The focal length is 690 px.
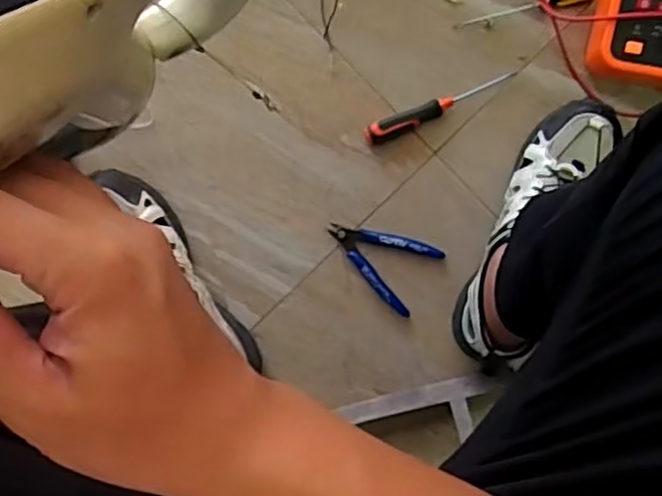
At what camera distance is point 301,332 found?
2.502 feet

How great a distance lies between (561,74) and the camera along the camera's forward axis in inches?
28.34

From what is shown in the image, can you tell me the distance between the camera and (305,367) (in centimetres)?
76.5

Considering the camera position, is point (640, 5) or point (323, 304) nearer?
point (640, 5)

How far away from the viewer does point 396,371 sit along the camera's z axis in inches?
29.69

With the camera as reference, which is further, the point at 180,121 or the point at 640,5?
the point at 180,121

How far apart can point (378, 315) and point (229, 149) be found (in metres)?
0.242

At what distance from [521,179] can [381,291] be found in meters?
0.187

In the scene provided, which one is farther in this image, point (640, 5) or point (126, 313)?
point (640, 5)

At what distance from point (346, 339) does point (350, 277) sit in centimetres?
6.9

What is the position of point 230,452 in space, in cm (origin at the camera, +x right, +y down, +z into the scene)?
(-3.2, 6.6, 22.5)

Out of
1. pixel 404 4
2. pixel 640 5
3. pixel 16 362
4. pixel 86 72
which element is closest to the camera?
pixel 16 362

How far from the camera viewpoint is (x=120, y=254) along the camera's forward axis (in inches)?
8.29

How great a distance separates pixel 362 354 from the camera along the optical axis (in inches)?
29.90

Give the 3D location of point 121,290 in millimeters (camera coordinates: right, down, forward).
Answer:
(-62, 13, 207)

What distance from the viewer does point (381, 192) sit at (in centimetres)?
74.5

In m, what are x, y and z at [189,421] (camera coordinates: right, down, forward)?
(-0.044, 0.055, 0.219)

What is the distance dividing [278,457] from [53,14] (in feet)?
0.517

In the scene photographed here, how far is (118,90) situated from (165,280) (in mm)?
125

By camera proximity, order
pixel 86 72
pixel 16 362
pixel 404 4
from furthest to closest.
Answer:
pixel 404 4, pixel 86 72, pixel 16 362

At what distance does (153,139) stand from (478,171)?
1.171 feet

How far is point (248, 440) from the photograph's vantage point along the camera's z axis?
226mm

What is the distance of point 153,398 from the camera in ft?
0.698
